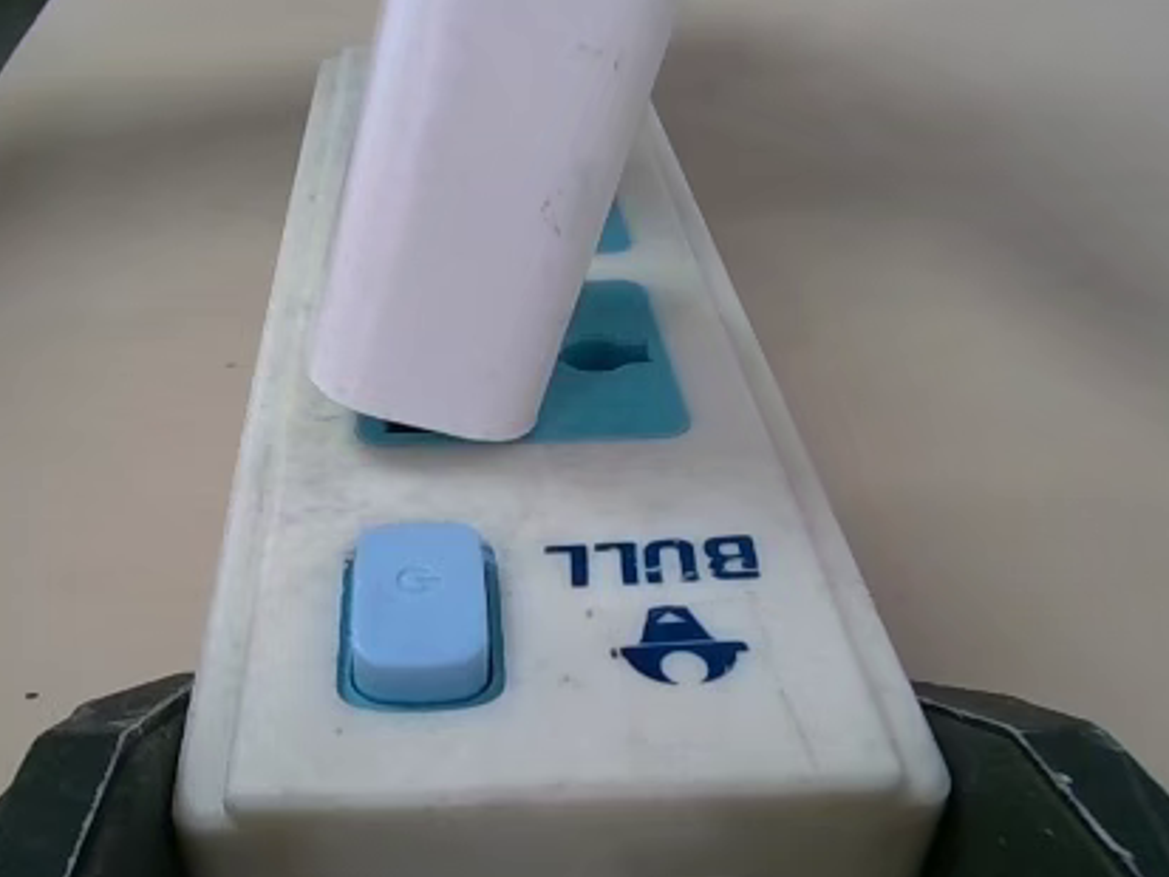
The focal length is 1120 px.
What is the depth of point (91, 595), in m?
0.147
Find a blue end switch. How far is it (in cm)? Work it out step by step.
Pixel: (414, 615)
Opposite edges: (341, 615), (499, 615)
Span in pixels = 499 − 341 = 158 px
True span ≈ 1.2 cm
Distance = focal length × true span / span in pixels = 1120 × 1.2 / 158 = 8.5 cm
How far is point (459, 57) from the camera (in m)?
0.083
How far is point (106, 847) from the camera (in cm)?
6.9
